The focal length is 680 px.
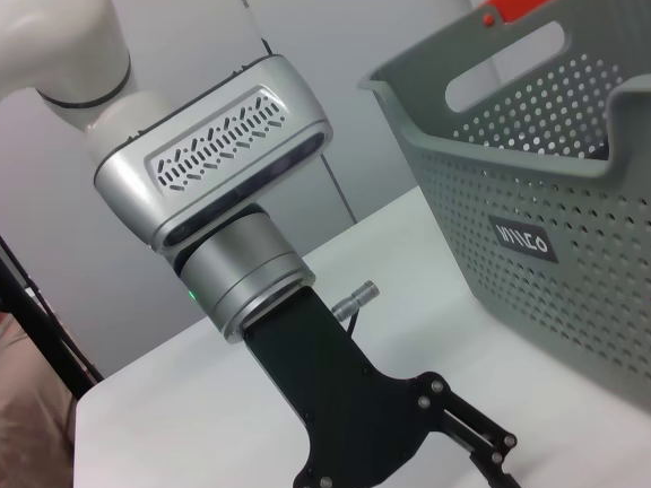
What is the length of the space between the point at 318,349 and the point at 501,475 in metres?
0.11

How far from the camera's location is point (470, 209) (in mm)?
412

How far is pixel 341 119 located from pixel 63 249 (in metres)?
0.38

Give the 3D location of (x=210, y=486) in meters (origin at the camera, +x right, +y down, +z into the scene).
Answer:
(-0.081, 0.172, 0.489)

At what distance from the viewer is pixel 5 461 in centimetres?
120.2

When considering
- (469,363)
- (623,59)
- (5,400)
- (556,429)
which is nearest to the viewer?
(556,429)

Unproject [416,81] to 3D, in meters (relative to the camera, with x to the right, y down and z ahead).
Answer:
(0.066, -0.118, 0.500)

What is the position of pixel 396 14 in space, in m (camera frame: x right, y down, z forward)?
(0.084, -0.272, 0.815)

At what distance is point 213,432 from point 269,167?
307 mm

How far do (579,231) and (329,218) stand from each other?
0.59 m

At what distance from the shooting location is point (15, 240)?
0.82m

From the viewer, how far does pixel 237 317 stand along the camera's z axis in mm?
325

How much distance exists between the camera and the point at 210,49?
0.80 metres

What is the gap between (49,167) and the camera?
2.624ft

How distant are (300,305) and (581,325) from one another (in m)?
0.15

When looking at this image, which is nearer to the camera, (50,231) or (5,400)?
(50,231)

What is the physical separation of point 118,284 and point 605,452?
651mm

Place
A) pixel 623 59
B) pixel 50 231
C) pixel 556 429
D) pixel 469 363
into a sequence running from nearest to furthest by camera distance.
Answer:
1. pixel 556 429
2. pixel 469 363
3. pixel 623 59
4. pixel 50 231

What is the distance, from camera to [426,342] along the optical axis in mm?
514

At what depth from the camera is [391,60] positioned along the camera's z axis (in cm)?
48.8

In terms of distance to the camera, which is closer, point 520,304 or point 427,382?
point 427,382

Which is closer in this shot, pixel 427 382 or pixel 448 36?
pixel 427 382

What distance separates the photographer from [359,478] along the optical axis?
12.55 inches
